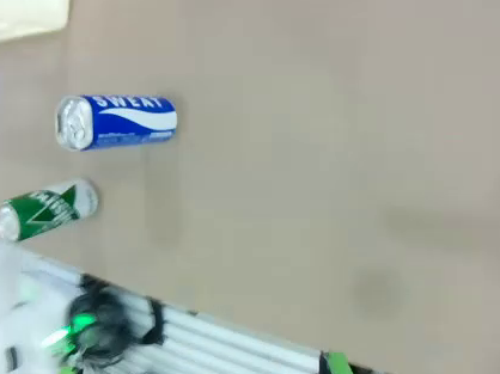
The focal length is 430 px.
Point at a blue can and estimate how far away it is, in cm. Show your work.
Position in the image: (116, 121)
Edge pixels: (116, 94), (116, 146)
Size in the image = 146 - 94 = 52 px
True size ≈ 5.0 cm
Distance from the camera = focal length × true size / size in the image = 430 × 5.0 / 52 = 41.3 cm
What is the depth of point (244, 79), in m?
0.414
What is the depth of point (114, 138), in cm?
38.7
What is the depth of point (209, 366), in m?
0.716
